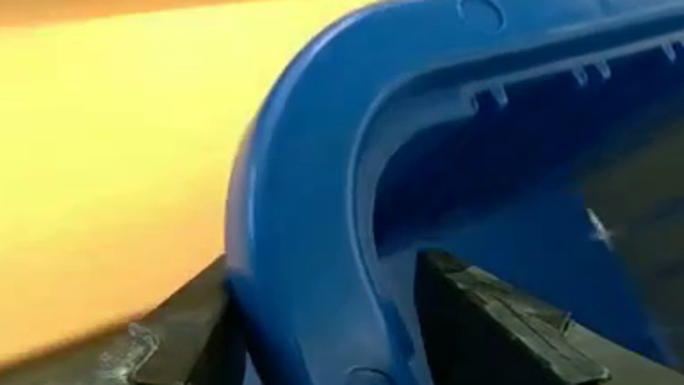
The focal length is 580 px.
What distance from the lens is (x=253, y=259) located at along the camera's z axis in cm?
8.6

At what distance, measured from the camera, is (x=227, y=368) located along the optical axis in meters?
0.08

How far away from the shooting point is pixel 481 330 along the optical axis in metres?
0.08

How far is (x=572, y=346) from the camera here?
71mm

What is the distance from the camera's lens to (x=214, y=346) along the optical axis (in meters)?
0.07

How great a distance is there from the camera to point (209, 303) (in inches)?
3.14

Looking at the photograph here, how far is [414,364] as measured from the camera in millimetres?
92

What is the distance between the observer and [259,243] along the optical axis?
0.288 feet

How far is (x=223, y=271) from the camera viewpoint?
0.09 m
